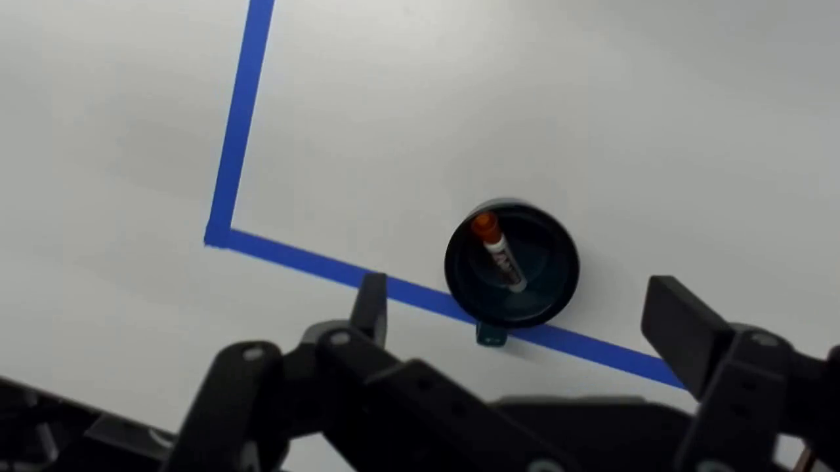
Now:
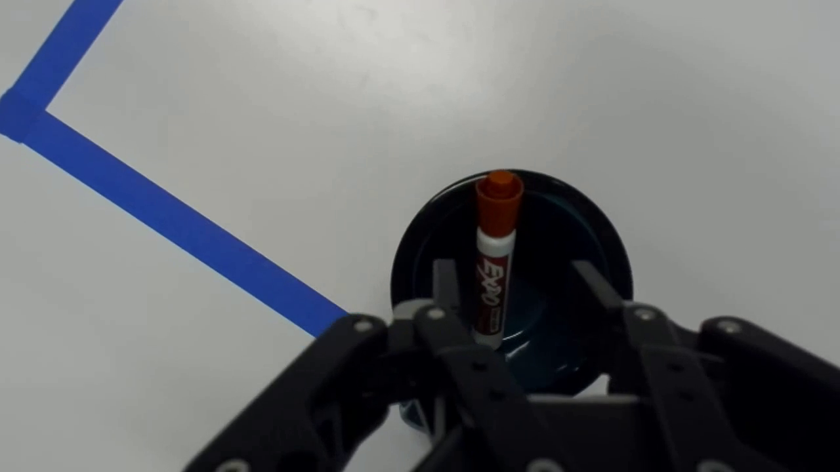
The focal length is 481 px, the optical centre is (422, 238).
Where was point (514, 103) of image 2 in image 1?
[494, 133]
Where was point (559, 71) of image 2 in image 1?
[516, 101]
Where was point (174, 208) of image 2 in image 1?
[317, 259]
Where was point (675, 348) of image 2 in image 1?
on the gripper
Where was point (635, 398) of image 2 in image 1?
on the gripper
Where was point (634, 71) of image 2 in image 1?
[567, 84]
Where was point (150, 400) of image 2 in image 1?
hidden
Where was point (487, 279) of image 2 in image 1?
[499, 261]
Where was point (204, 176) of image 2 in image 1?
[326, 236]
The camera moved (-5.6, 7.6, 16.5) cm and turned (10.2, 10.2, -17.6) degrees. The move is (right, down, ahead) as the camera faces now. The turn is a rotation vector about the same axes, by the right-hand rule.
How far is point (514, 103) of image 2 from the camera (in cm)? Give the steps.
Match in image 1: (494, 133)
Lens distortion: small
Corrected for the turn = (494, 133) rotated by (-10.2, -10.2, 17.6) degrees = (423, 233)
Parallax in y = 233 − 103 = 130 px
Pixels from centre = 233 − 238 = -5 px
Depth = (focal length × move down − pixels from centre × move ahead) / parallax = (481 × 7.6 − (-5) × 16.5) / 130 = (3655.6 − (-82.5)) / 130 = 3738.1 / 130 = 28.8 cm
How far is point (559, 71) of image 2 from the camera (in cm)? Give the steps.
Match in image 1: (516, 101)
Lens distortion: small
Corrected for the turn = (516, 101) rotated by (-10.2, -10.2, 17.6) degrees = (451, 211)
Parallax in y = 211 − 71 = 140 px
Pixels from centre = 211 − 238 = -27 px
Depth = (focal length × move down − pixels from centre × move ahead) / parallax = (481 × 7.6 − (-27) × 16.5) / 140 = (3655.6 − (-445.5)) / 140 = 4101.1 / 140 = 29.3 cm
